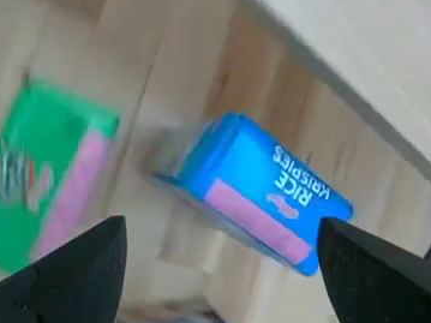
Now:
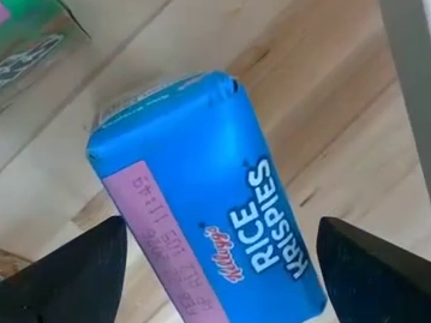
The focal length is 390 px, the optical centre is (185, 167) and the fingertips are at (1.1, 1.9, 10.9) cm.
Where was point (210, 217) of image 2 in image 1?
[265, 190]
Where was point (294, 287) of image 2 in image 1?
[329, 204]
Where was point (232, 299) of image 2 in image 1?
[295, 228]
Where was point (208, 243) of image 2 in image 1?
[271, 204]
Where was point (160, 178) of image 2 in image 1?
[232, 183]
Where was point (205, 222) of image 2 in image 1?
[265, 193]
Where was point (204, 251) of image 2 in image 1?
[272, 209]
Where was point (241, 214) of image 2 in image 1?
[280, 179]
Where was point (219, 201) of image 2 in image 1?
[265, 179]
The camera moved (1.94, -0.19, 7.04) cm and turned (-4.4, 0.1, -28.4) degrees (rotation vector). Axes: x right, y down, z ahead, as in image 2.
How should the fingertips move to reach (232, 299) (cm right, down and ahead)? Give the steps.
Same point in image 1: (295, 228)
Lens distortion: small
Without the rotation = (295, 228) rotated by (4.4, -0.1, 28.4) degrees = (258, 243)
Parallax in y = 243 - 299 = -56 px
Pixels from centre = 243 - 167 = 76 px
Depth = (focal length · move down - pixels from centre · move ahead) / parallax = (390 · (-0.19) - 76 · 7.04) / (-56) = (-74.1 - 535.04) / (-56) = -609.14 / (-56) = 10.9 cm
Right of the camera = (x - centre x) · depth / focal length = (232 - 185) · 10.9 / 390 = 1.3 cm
Down from the camera = (y - centre y) · depth / focal length = (299 - 167) · 10.9 / 390 = 3.7 cm
From the fingertips = (right, down, depth) - fingertips = (1.3, 3.7, 10.9) - (1.1, 1.9, 10.9) = (0.2, 1.8, 0.0) cm
Between the fingers? maybe
